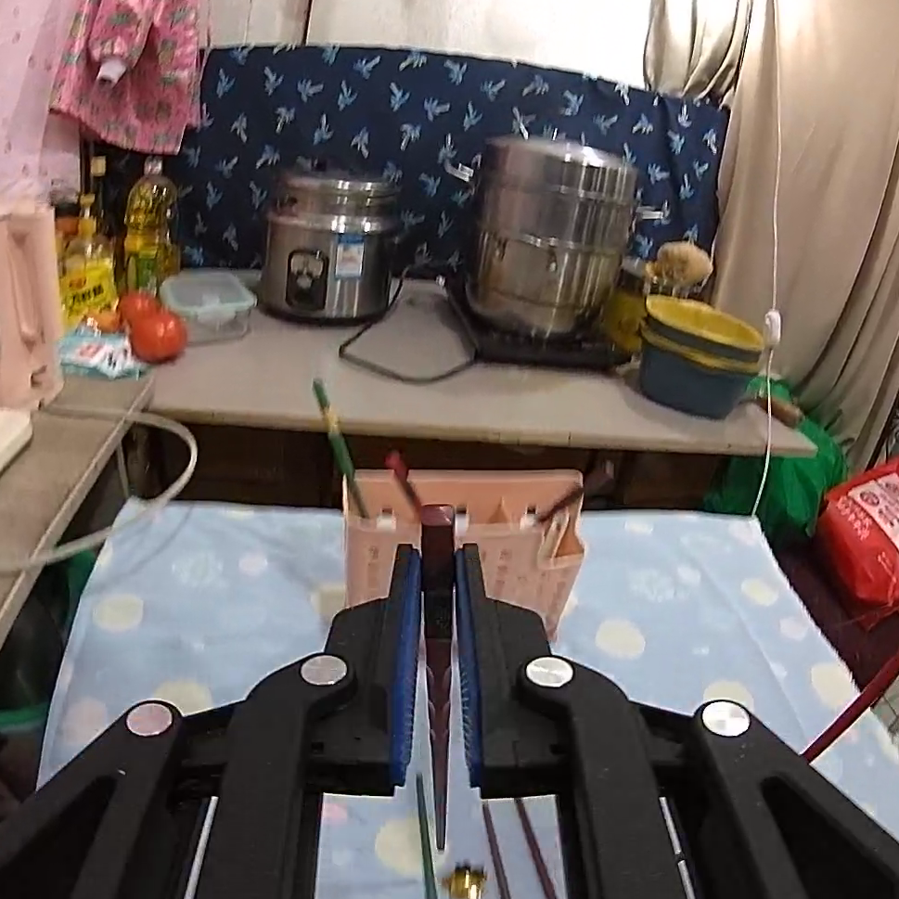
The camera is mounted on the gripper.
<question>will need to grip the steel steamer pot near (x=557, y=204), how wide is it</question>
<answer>25.3 cm</answer>
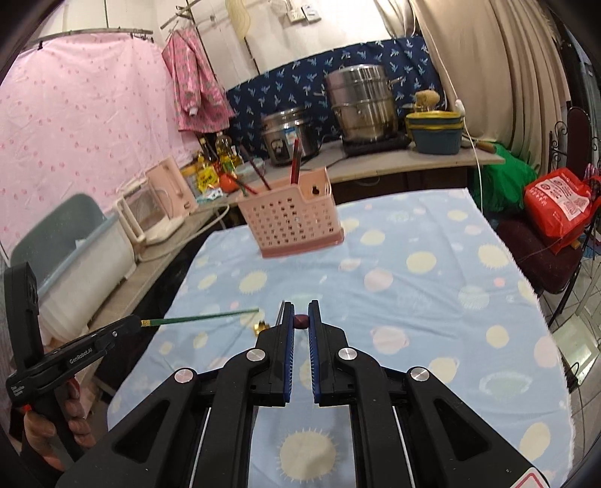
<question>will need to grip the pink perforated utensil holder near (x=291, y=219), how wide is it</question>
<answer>18.4 cm</answer>
